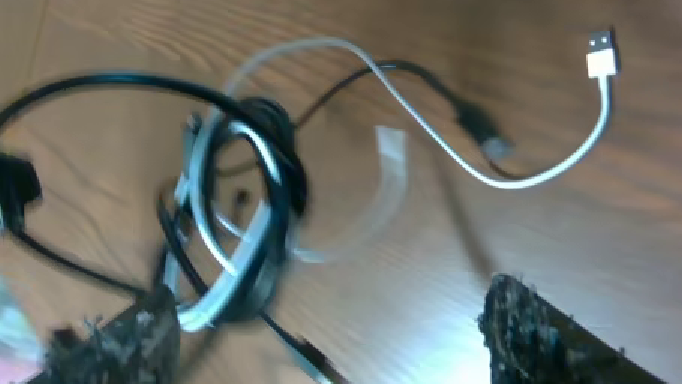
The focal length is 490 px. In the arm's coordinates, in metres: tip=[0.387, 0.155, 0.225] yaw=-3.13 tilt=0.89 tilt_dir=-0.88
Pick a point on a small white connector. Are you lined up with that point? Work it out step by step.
Small white connector: at (601, 50)
Going straight down, the gripper lands at: (571, 292)
Offset right in the picture ≈ 0.031 m
Offset up in the picture ≈ 0.135 m
Picture right, in the arm's axes = (cos(yaw), sin(yaw)) = (cos(-3.13), sin(-3.13)) = (-1.000, -0.012)
Picture up, in the arm's axes = (-sin(yaw), cos(yaw)) = (0.012, -1.000)
Move = offset right * picture right + offset up * picture up = 0.031 * (-1.000, -0.012) + 0.135 * (0.012, -1.000) = (-0.029, -0.135) m
New position = tip + move = (0.387, 0.155) + (-0.029, -0.135) = (0.358, 0.020) m
Distance to move = sqrt((-0.029)^2 + (-0.135)^2) = 0.138 m
Lined up (within 0.02 m)? 0.138 >= 0.02, so no
